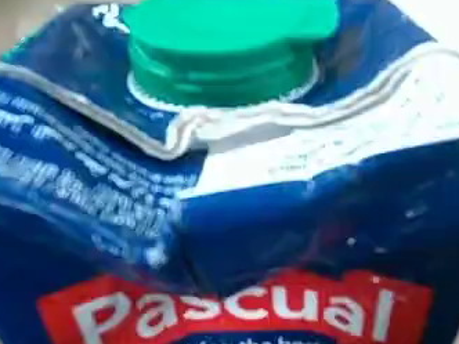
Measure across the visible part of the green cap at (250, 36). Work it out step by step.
True size ≈ 3.3 cm
Opposite edges: (131, 70), (339, 12)
Size in pixels = sqrt((339 - 131)^2 + (70 - 12)^2) = 216 px
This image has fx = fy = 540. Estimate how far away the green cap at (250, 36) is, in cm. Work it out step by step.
Distance from the camera = focal length * true size / size in pixels = 540 * 3.3 / 216 = 8.2 cm
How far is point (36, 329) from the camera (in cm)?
7.0
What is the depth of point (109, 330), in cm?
7.2
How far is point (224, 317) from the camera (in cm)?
7.4
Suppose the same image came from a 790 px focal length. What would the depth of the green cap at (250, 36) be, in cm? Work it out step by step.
Distance from the camera = focal length * true size / size in pixels = 790 * 3.3 / 216 = 12.1 cm
